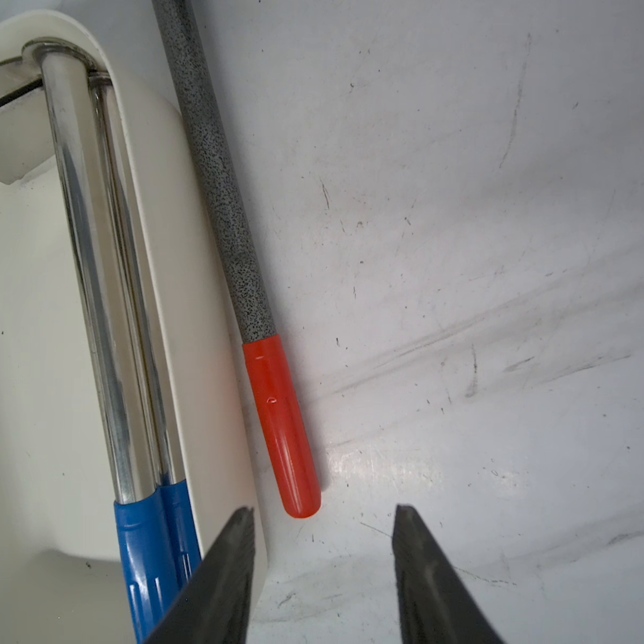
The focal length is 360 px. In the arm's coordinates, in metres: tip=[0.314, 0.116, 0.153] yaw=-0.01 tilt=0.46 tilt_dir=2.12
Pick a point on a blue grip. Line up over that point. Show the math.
Blue grip: at (143, 533)
Going straight down, the gripper lands at: (383, 390)
Gap right in the picture ≈ -0.129 m
Gap up in the picture ≈ -0.072 m
Picture right, in the arm's axes = (cos(yaw), sin(yaw)) = (cos(-0.01), sin(-0.01)) = (1.000, -0.010)
Picture up, in the arm's axes = (-sin(yaw), cos(yaw)) = (0.010, 1.000)
Move = gap right × picture right + gap up × picture up = -0.129 × (1.000, -0.010) + (-0.072) × (0.010, 1.000) = (-0.130, -0.071) m
New position = tip + move = (0.314, 0.116) + (-0.130, -0.071) = (0.184, 0.045) m
Length of the move = √((-0.130)² + (-0.071)²) = 0.148 m
Lined up already (within 0.02 m)? 0.148 ≥ 0.02, so no
